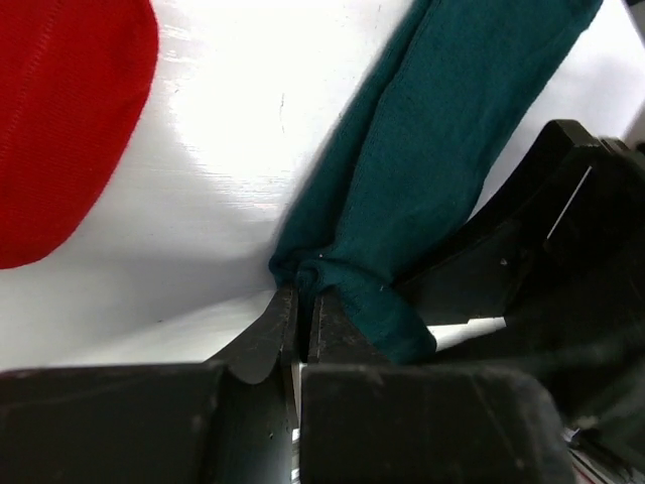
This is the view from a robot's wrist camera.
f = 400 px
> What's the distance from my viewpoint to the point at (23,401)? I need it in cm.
3.2 centimetres.
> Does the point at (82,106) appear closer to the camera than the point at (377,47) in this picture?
Yes.
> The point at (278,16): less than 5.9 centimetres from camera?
No.
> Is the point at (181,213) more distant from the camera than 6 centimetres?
Yes.
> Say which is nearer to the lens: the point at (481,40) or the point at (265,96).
The point at (265,96).
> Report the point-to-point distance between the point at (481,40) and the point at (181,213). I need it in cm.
12.2 centimetres.
